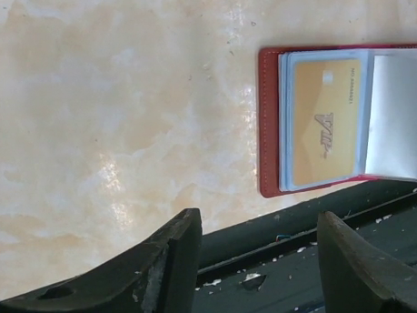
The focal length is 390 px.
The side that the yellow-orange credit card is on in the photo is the right.
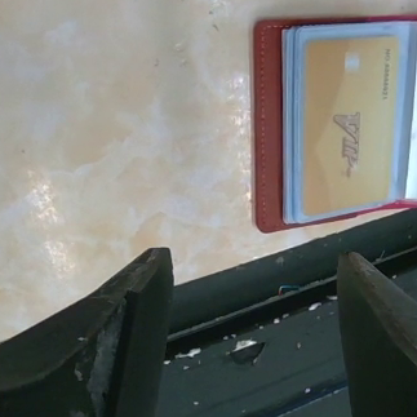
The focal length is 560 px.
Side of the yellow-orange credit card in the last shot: right.
